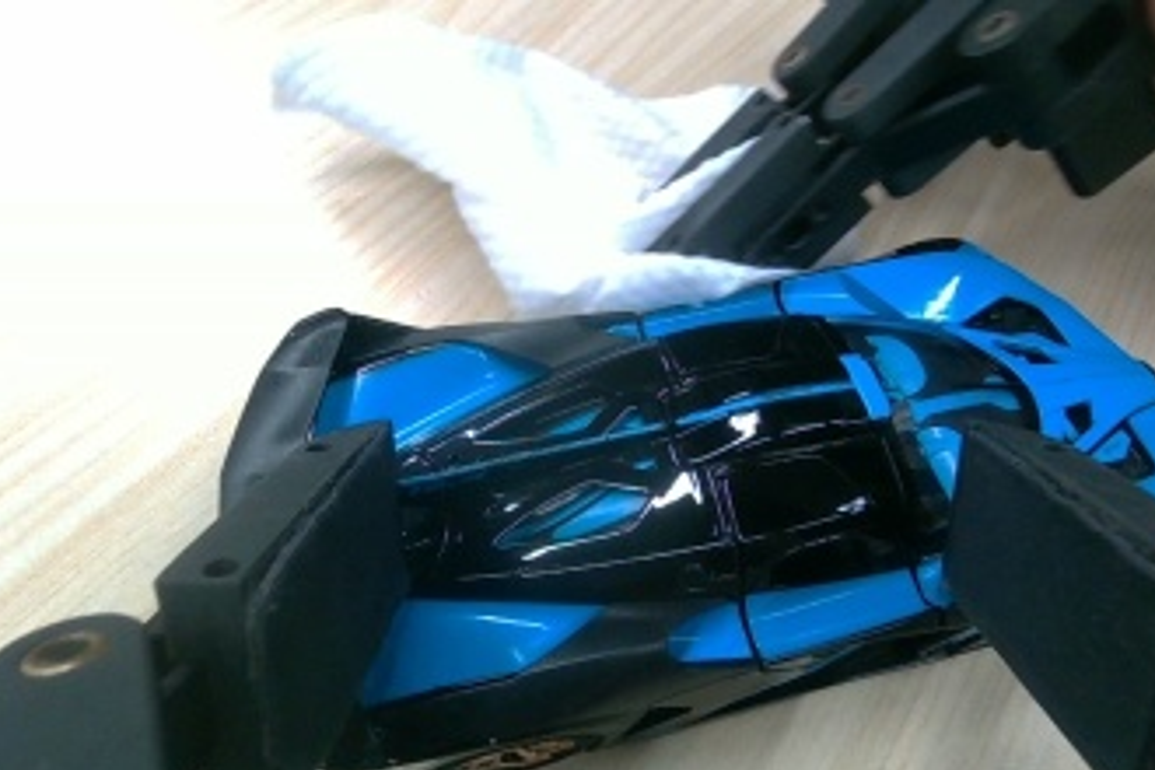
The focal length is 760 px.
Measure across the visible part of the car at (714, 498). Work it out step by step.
Actual size: about 6.2 cm
Opposite edges: (692, 305), (739, 708)
Size in pixels = sqrt((739 - 692)^2 + (708 - 305)^2) = 406 px
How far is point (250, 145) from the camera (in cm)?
18.8
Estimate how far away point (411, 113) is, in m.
0.157
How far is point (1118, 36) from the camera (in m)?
0.102
